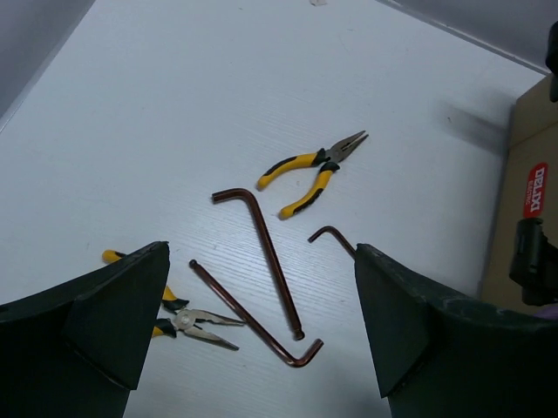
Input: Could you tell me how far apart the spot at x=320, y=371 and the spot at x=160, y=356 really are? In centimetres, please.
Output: 16.0 cm
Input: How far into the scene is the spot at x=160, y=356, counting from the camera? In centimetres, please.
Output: 32.6 cm
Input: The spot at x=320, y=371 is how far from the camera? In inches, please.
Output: 13.8 in
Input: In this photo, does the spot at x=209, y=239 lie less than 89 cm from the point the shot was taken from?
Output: yes
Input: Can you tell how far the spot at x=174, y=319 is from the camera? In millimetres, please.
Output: 332 mm
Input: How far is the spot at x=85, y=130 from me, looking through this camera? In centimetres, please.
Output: 38.1 cm
